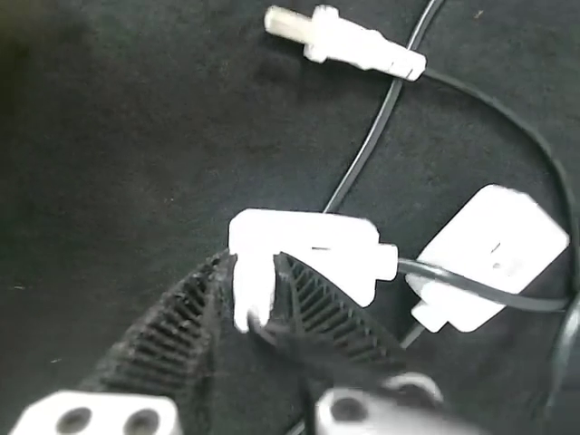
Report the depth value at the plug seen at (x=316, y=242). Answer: It's 13.6 cm away.
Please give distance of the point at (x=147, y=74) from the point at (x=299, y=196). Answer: approx 6.6 cm
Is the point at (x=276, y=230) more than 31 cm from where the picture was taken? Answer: no
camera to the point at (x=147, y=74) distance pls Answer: Maybe 13.7 cm.
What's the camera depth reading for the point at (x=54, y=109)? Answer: Roughly 13.7 cm.
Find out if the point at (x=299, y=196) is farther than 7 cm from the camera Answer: yes
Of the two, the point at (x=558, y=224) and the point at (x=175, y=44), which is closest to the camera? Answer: Going with the point at (x=175, y=44).
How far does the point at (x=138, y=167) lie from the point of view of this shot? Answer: Estimated at 14.4 cm.
